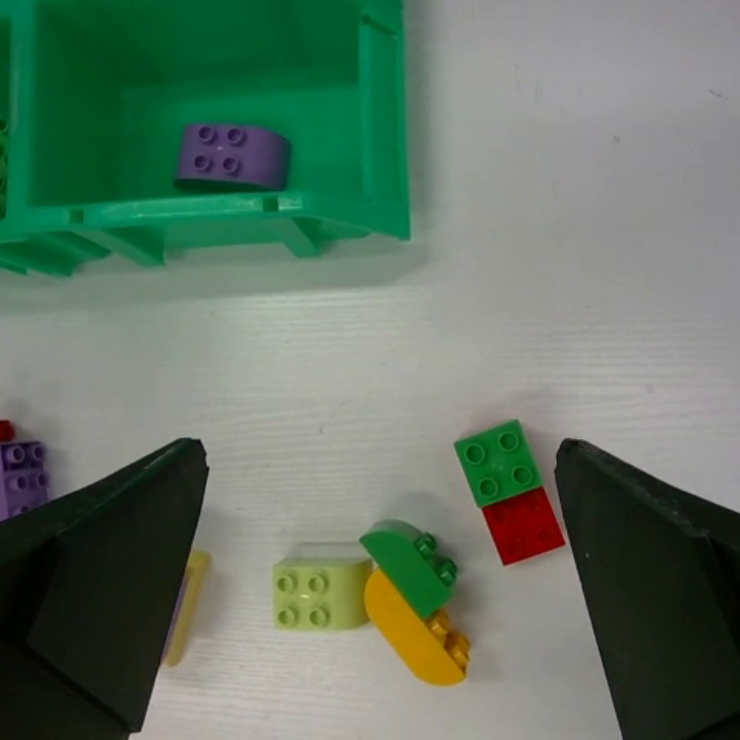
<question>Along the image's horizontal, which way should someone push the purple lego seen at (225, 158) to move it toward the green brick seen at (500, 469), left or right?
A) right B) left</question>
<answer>A) right</answer>
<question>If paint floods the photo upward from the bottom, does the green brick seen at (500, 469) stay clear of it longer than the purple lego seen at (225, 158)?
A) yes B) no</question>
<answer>B) no</answer>
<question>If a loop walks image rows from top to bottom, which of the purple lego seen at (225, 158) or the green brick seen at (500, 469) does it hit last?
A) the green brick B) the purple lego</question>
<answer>A) the green brick</answer>
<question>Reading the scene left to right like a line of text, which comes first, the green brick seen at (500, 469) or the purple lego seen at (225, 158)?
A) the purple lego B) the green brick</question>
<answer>A) the purple lego</answer>
